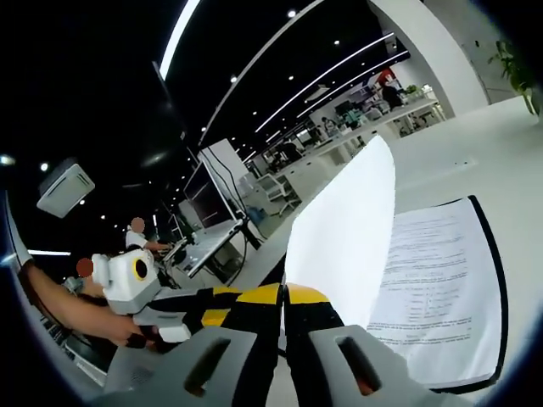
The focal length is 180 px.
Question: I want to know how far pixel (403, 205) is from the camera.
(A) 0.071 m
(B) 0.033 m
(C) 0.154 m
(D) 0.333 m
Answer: (D) 0.333 m

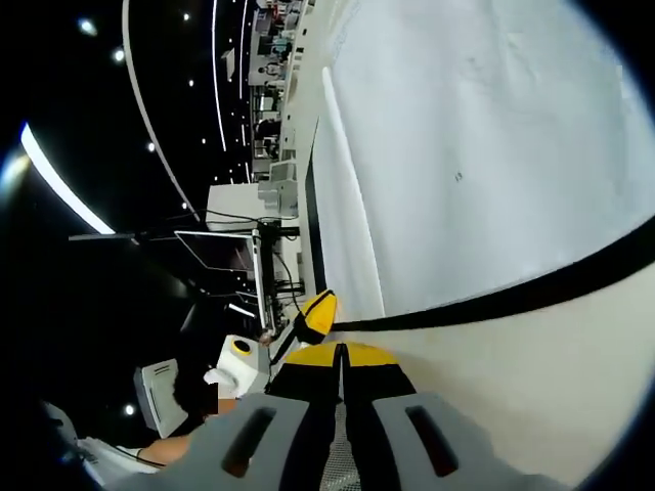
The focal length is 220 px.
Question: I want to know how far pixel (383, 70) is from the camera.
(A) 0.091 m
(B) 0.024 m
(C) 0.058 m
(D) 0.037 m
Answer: (A) 0.091 m

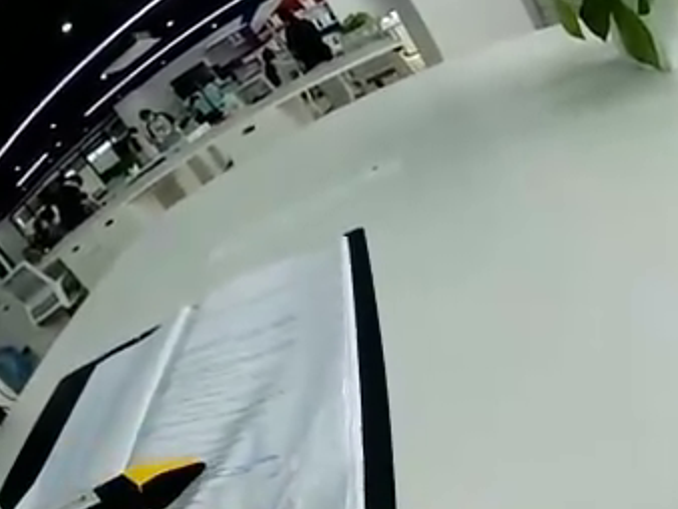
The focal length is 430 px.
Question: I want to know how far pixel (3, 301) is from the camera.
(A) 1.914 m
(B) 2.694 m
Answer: (B) 2.694 m

